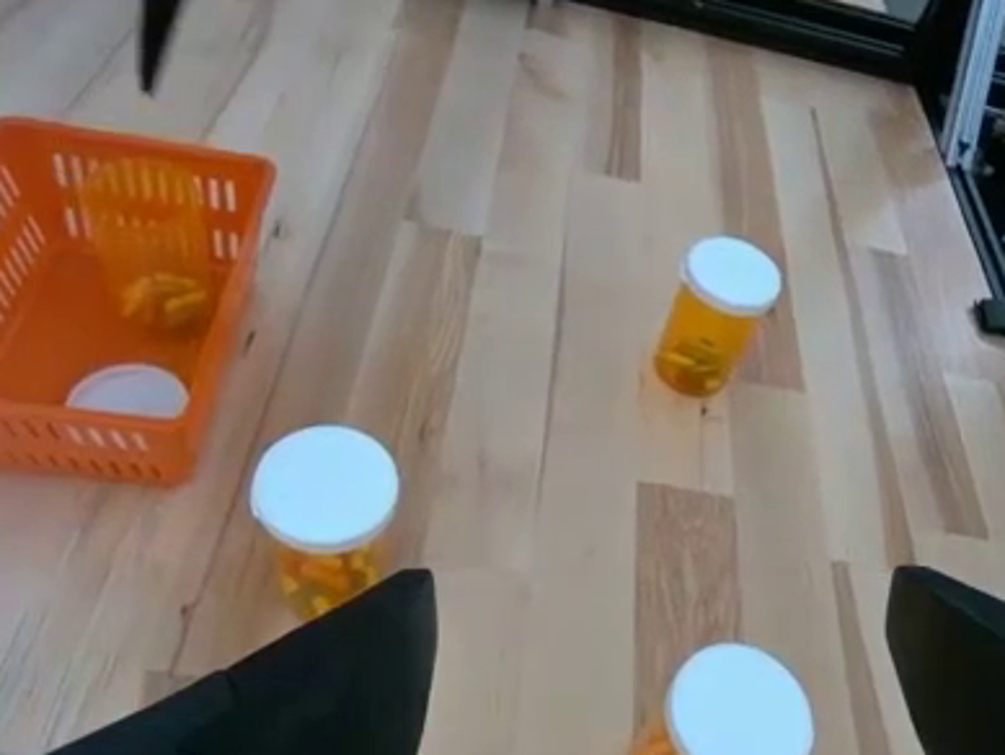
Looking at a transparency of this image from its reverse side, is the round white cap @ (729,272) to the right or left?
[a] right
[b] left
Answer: b
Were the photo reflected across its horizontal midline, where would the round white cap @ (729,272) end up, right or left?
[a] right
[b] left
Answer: a
